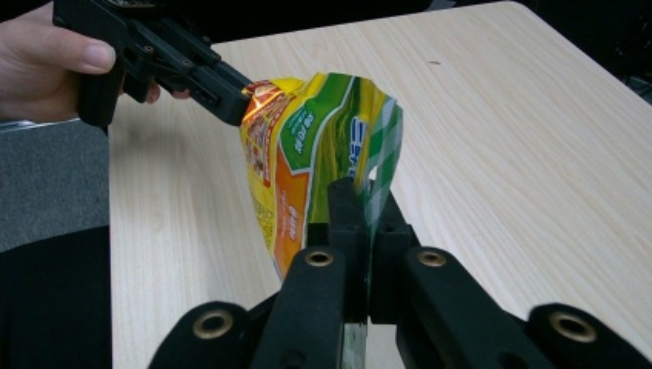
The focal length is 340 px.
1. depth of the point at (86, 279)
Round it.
33 cm
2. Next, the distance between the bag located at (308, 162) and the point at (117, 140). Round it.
28 cm
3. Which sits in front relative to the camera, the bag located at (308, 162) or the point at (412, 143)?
The bag located at (308, 162)
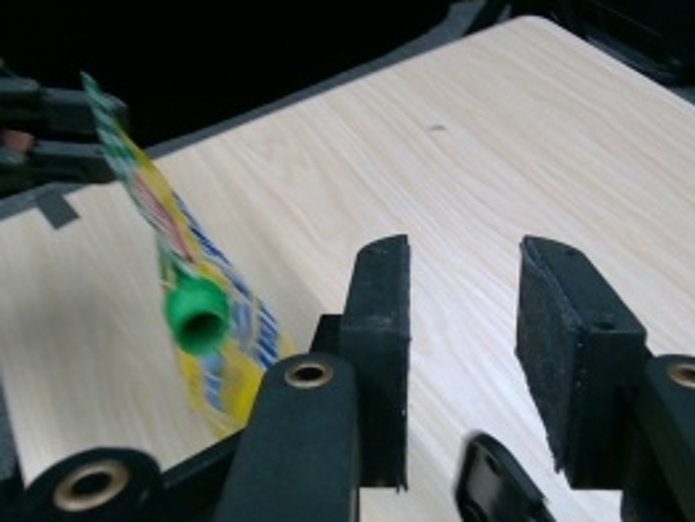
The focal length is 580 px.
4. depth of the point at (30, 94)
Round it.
32 cm
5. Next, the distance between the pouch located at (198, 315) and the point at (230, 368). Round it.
4 cm
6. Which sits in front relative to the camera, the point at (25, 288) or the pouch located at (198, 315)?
The pouch located at (198, 315)
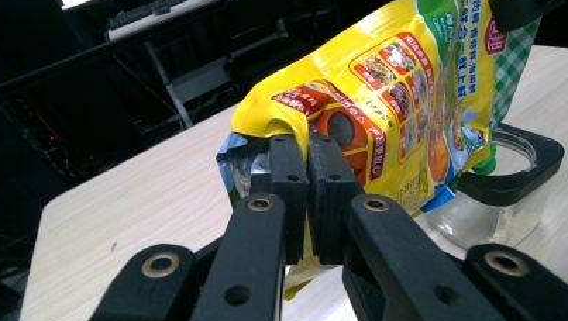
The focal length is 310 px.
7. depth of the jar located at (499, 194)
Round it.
21 cm
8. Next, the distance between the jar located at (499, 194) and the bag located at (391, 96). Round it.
13 cm
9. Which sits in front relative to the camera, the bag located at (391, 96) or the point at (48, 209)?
The bag located at (391, 96)
